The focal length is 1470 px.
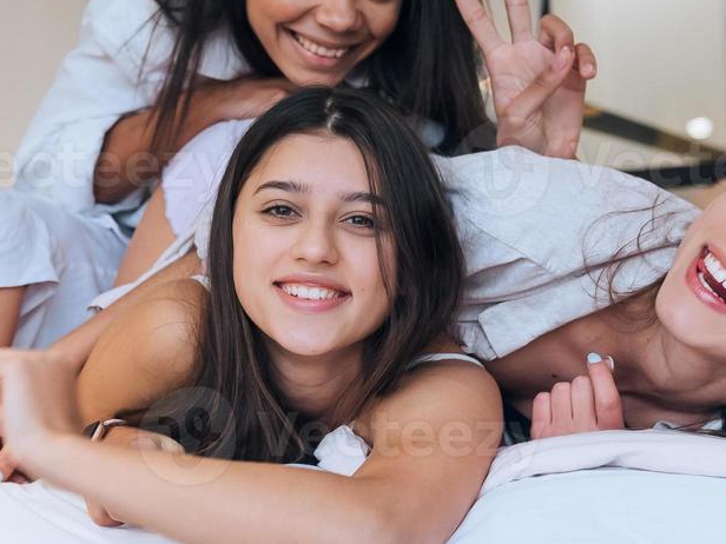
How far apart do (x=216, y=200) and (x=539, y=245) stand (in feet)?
1.01

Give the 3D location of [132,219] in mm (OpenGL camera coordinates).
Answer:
(-314, 71, -1980)

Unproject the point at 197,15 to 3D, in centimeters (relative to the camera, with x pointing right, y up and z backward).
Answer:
(-21, 32, -183)

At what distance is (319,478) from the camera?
3.51 feet

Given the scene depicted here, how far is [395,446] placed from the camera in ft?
3.84

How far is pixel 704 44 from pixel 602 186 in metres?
2.20

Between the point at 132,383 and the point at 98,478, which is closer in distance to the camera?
the point at 98,478

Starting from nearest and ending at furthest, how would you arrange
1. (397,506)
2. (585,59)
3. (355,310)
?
(397,506) < (355,310) < (585,59)

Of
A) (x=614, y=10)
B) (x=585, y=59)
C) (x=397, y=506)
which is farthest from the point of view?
(x=614, y=10)

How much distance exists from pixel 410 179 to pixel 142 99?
708 mm

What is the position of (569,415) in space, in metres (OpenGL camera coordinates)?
(0.19, -0.13, -1.37)

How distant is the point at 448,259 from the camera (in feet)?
4.37

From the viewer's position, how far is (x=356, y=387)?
1.31 m

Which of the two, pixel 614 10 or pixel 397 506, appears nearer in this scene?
pixel 397 506

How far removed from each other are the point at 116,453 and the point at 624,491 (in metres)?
0.38

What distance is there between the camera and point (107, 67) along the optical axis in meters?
1.94

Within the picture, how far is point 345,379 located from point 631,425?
33cm

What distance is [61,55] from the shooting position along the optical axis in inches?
140

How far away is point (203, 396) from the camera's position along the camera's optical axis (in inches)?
53.1

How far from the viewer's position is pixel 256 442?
1.33m

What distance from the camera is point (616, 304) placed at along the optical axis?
4.73ft

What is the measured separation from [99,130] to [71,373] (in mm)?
704
